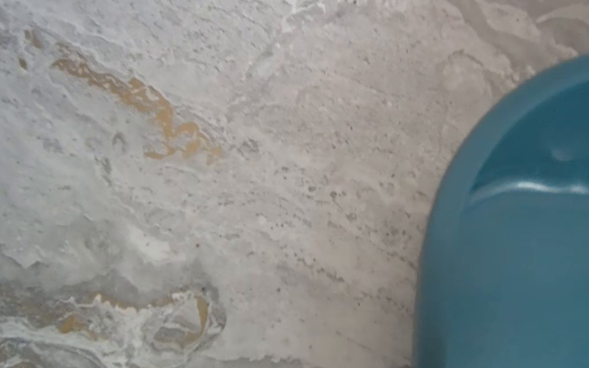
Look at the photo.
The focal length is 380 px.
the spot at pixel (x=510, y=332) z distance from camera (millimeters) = 119
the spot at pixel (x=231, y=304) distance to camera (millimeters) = 136
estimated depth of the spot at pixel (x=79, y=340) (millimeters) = 142
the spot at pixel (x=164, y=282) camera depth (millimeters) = 141
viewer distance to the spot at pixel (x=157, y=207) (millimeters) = 145
